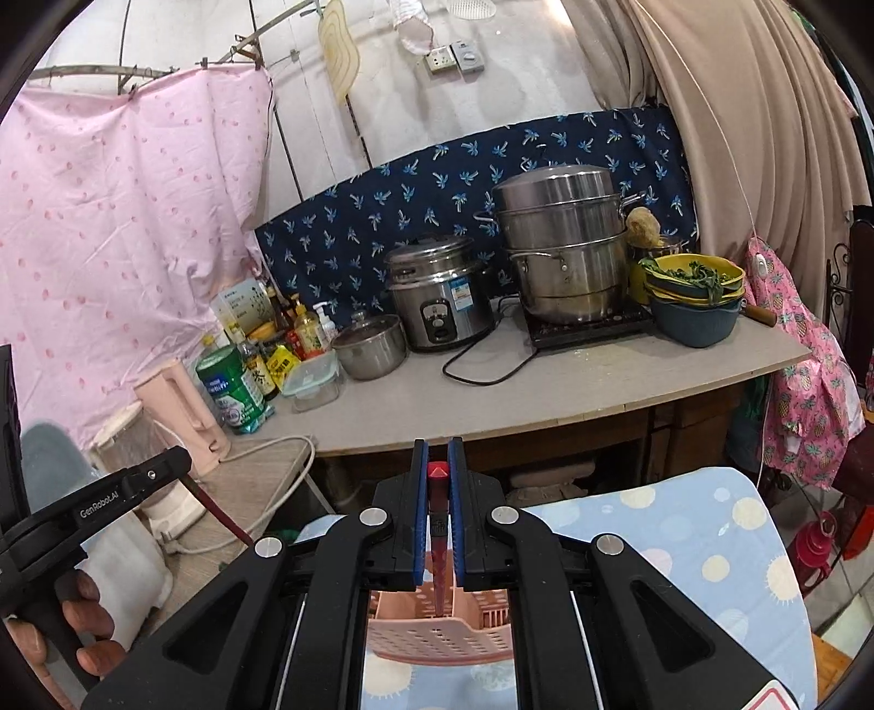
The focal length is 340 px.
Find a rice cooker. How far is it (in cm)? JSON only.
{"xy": [435, 277], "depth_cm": 75.3}
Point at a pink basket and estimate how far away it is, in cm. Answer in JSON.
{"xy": [405, 632], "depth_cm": 20.0}
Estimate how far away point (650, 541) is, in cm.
29.5
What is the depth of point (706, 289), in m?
0.447
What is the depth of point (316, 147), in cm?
95.1
